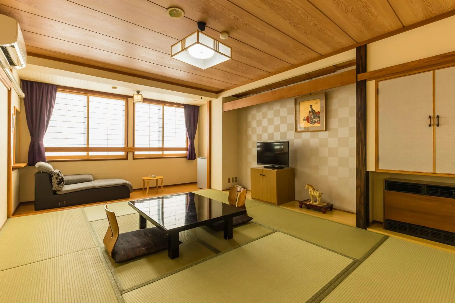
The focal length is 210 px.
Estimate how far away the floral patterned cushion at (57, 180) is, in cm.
403.9
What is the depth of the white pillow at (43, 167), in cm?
399.0
